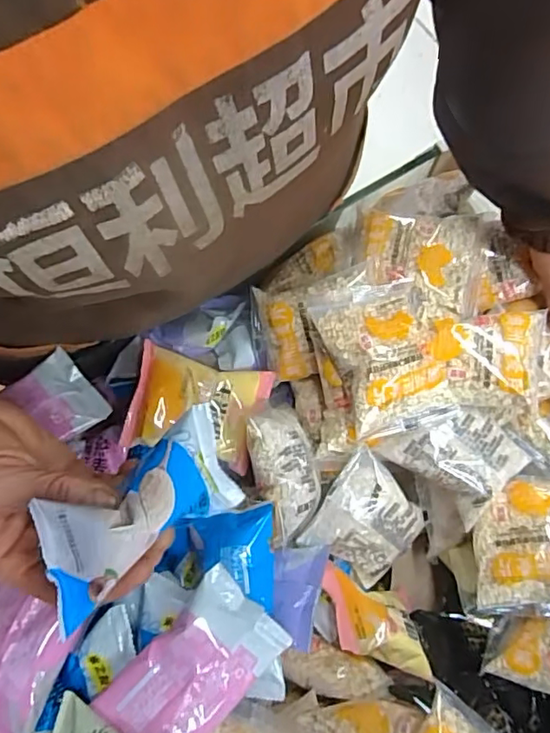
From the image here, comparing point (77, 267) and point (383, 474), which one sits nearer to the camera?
point (77, 267)

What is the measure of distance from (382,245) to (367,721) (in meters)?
0.335

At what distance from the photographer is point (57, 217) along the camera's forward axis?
0.227m

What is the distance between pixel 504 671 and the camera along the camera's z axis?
39.4 centimetres

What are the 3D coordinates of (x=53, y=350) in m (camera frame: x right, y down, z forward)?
(-0.169, -0.012, 0.435)

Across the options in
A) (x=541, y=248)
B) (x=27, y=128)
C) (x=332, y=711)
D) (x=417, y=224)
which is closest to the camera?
(x=27, y=128)

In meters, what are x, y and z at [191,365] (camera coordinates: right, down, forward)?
(-0.063, -0.001, 0.427)

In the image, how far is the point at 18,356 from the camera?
17.76 inches

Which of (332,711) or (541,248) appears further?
(541,248)

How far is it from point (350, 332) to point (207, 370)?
0.363ft

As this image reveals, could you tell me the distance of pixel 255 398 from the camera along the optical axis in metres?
0.438

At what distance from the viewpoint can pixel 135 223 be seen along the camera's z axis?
0.798ft

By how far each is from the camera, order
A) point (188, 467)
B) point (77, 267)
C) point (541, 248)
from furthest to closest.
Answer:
1. point (541, 248)
2. point (188, 467)
3. point (77, 267)

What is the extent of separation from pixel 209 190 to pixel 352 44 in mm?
84

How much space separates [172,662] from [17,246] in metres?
0.240

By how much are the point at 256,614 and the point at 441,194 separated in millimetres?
367

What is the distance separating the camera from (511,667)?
391 mm

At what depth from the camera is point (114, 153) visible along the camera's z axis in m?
0.217

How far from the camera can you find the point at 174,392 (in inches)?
16.42

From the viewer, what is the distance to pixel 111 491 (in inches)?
11.29

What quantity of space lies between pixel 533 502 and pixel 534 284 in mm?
176

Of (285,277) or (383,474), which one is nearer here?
(383,474)

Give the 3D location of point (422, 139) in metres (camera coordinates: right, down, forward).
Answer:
(0.128, -0.197, 0.495)
